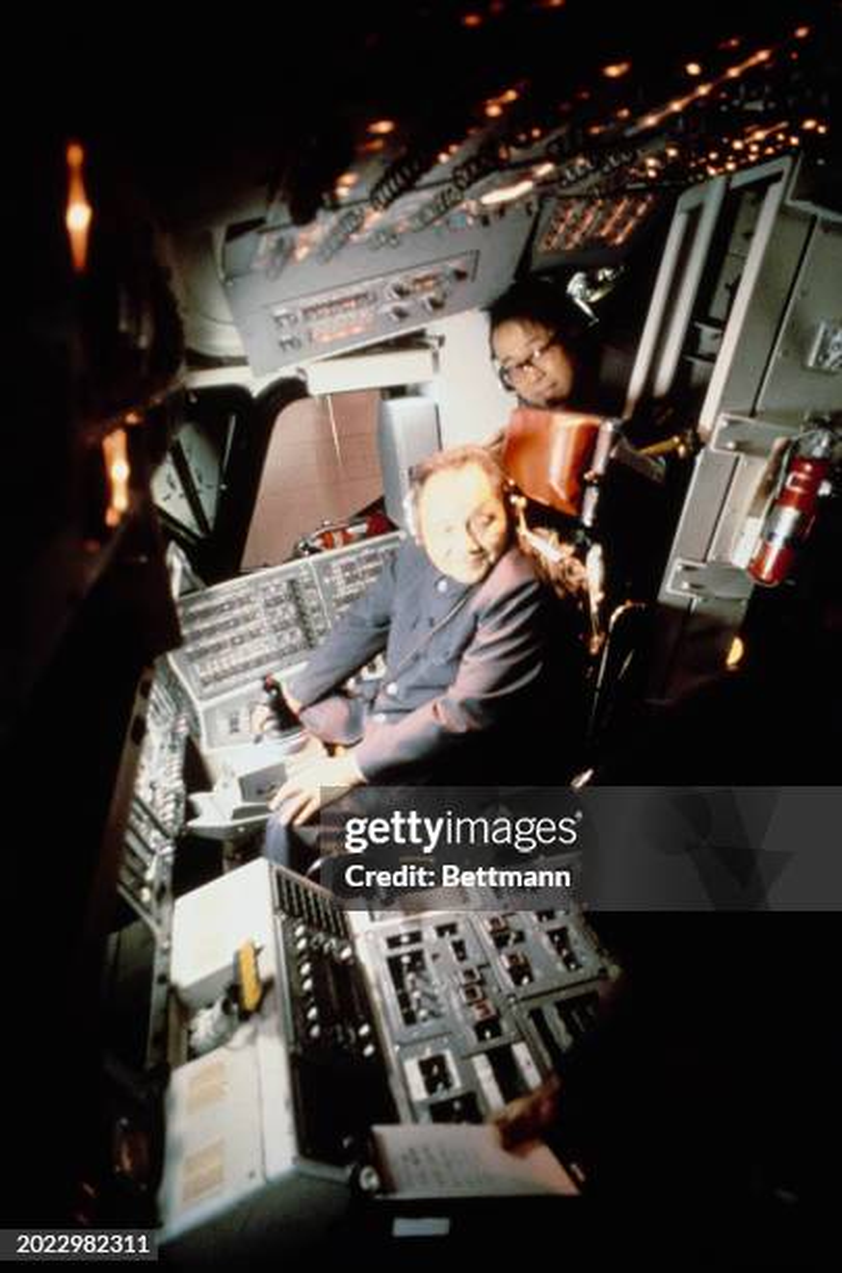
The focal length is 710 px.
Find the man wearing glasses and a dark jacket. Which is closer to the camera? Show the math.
Man wearing glasses: at (551, 350), depth ≈ 171.9 cm
Dark jacket: at (439, 666), depth ≈ 126.1 cm
Comparison: 126.1 < 171.9
Closer to the camera: dark jacket
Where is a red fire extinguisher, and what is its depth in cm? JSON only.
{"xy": [793, 506], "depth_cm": 166.7}
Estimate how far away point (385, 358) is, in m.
1.598
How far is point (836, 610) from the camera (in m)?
1.978
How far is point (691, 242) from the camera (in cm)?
175.2
